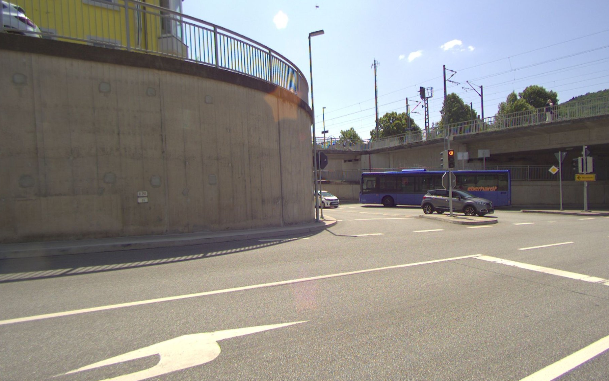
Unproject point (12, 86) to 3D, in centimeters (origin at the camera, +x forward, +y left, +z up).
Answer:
(724, 632, 217)

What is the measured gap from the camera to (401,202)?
100ft

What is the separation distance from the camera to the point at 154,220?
878cm

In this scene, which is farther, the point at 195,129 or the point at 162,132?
the point at 195,129

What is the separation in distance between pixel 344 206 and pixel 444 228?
1542cm

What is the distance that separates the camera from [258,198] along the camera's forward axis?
1119cm

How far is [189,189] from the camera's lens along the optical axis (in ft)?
30.6

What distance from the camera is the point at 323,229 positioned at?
37.5 ft

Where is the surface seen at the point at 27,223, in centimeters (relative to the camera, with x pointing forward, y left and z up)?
(739, 612, -71)

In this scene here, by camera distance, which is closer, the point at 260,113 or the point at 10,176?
the point at 10,176

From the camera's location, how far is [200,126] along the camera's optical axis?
9.53 meters

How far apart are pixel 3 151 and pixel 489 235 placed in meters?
12.8

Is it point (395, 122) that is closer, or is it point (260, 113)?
point (260, 113)

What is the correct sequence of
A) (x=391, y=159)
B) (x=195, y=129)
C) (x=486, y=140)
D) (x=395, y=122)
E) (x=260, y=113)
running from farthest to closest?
1. (x=395, y=122)
2. (x=391, y=159)
3. (x=486, y=140)
4. (x=260, y=113)
5. (x=195, y=129)

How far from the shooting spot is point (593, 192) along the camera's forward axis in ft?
94.3

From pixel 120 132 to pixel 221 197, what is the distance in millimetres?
3146

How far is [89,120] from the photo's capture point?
26.1 ft

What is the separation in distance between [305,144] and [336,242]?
296 inches

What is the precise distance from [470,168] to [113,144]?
83.3ft

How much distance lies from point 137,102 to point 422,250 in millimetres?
7892

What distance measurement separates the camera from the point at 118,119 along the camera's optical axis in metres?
8.30

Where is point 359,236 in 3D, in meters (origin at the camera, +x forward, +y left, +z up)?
(9.62, -1.60, -1.29)

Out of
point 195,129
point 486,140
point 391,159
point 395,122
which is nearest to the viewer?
point 195,129
